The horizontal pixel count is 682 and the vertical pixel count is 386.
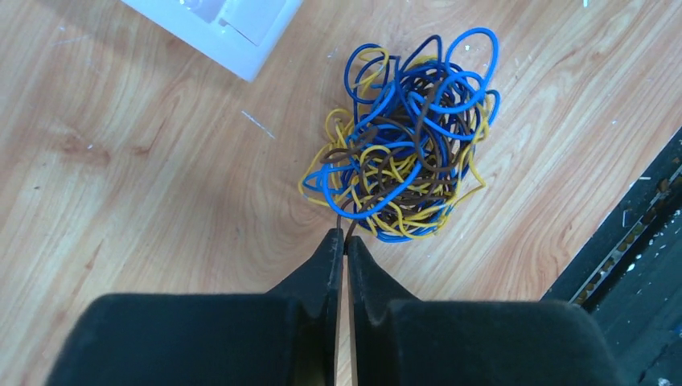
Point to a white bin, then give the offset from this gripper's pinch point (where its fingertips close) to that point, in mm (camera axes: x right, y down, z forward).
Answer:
(229, 33), offset (-47, -85, -9)

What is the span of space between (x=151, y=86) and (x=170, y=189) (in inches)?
2.21

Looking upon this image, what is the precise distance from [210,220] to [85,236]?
0.07m

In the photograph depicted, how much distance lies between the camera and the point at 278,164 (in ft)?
0.65

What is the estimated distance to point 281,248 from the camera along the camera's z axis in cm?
20.8

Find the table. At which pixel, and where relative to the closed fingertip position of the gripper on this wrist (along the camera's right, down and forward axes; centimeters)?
(120,201), offset (-12.8, -1.6, 4.5)

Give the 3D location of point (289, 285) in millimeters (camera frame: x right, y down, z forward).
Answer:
(-14, 22, 87)

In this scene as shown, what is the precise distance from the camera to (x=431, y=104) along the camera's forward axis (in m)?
0.14

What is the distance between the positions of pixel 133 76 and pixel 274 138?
0.08m

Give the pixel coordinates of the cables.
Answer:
[406, 145]

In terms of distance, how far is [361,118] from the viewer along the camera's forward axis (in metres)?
0.18

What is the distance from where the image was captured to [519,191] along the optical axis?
213 mm

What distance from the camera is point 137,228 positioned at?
199mm

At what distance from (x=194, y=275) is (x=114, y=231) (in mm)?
51

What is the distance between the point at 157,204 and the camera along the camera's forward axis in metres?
0.20

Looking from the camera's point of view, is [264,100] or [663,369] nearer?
[264,100]

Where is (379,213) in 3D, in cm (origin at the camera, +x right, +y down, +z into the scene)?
(1.5, 0.8, 16.8)

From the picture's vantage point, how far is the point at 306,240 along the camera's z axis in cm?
20.8

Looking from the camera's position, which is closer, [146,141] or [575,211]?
[146,141]

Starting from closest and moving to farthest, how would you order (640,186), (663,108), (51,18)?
(51,18)
(663,108)
(640,186)
